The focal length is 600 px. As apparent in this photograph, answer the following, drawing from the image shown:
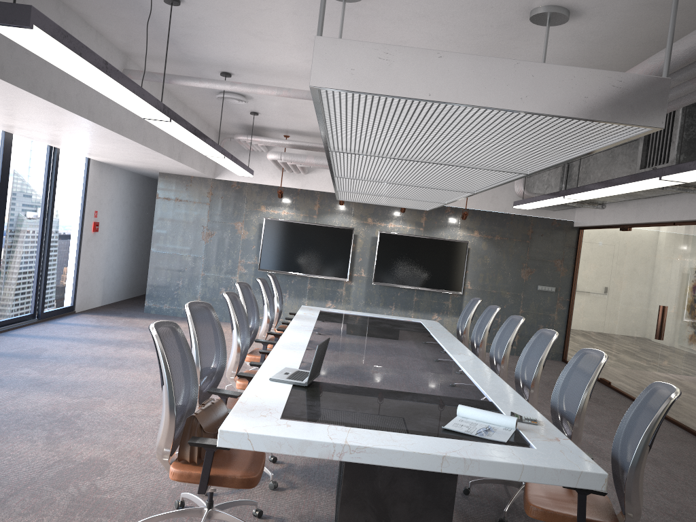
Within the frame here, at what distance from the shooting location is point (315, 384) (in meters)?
4.02

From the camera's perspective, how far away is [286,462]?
4569mm

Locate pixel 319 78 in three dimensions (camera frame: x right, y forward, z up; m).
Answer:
(-0.11, 2.30, 0.70)

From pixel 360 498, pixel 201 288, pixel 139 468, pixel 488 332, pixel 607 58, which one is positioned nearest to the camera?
pixel 360 498

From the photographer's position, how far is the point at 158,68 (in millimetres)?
6620

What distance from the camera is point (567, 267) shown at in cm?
1085

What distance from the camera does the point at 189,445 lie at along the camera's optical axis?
3.15 m

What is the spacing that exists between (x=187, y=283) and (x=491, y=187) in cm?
722

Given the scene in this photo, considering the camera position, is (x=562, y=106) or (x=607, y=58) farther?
(x=607, y=58)

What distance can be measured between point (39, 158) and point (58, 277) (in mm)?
1905

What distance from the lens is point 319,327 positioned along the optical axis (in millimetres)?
6582

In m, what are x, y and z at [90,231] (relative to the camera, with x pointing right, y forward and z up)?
(-4.37, 10.21, 0.50)

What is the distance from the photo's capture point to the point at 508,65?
230 cm

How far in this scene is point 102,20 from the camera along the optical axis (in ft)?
17.0

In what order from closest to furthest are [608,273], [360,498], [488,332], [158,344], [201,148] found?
1. [158,344]
2. [360,498]
3. [201,148]
4. [488,332]
5. [608,273]

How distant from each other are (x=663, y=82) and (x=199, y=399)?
10.9ft

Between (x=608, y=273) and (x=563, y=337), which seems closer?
(x=608, y=273)

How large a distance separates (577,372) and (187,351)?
265 cm

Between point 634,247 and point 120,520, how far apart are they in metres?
7.78

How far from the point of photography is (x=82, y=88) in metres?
5.32

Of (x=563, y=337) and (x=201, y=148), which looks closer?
(x=201, y=148)

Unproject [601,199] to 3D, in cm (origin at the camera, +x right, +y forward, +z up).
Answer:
(344, 818, 83)

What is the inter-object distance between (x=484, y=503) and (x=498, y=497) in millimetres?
189
